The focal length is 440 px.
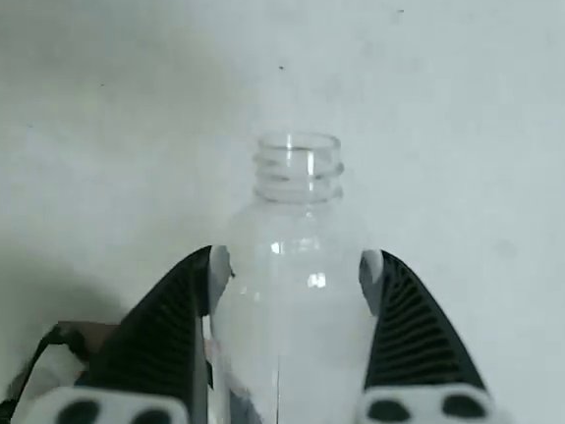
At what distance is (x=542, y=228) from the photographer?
0.207 m

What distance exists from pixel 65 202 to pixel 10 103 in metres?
0.047

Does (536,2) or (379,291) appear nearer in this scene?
(379,291)

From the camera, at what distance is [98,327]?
0.230 metres

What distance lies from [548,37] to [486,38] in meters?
0.026

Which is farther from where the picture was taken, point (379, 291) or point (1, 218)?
point (1, 218)

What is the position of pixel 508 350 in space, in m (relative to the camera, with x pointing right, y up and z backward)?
(0.120, -0.074, -0.231)

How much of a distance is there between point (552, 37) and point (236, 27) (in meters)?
0.129

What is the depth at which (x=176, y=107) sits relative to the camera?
0.191 m

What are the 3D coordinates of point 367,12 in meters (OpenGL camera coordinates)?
(0.034, 0.080, -0.176)

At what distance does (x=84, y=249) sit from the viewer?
21.5 cm

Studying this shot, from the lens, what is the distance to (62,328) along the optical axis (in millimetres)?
229

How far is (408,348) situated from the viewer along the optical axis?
92mm

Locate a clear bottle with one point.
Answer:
(292,303)

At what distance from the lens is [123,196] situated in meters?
0.206

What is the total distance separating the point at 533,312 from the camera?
22.2 centimetres

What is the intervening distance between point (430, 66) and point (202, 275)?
129mm

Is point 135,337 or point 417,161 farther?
point 417,161
